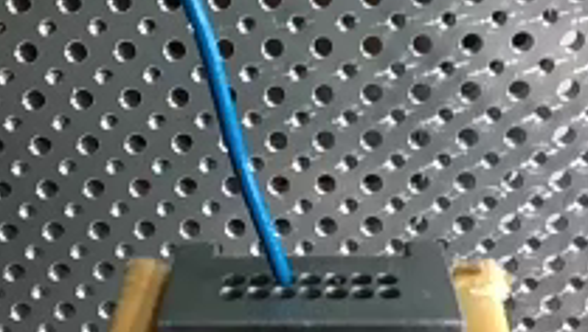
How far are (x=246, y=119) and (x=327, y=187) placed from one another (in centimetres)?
4.7

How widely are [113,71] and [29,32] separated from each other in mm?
36

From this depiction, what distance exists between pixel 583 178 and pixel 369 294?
26.5 cm

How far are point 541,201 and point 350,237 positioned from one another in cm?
8.4

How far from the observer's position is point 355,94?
1.143 feet

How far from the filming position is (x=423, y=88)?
351mm

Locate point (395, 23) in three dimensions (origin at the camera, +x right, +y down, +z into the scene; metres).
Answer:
(0.041, -0.057, 0.341)

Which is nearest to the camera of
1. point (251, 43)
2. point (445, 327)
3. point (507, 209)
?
point (445, 327)

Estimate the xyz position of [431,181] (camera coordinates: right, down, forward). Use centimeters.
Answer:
(5.9, 0.7, 36.2)

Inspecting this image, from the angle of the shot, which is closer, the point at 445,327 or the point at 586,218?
the point at 445,327

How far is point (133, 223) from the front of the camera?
37.1 cm

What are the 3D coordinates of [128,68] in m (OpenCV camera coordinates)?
(-0.068, -0.040, 0.347)

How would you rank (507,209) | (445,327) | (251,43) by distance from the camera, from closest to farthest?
(445,327), (251,43), (507,209)

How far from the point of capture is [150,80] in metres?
0.350

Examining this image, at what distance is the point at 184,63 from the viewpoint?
345mm

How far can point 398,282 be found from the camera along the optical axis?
12.0 cm

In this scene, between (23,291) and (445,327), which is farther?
(23,291)

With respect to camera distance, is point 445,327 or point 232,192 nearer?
point 445,327

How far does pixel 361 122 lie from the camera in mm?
353

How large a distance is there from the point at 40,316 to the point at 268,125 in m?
0.140

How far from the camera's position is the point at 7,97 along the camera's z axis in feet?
1.154

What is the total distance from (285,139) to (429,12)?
0.080m

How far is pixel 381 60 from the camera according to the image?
1.126 ft
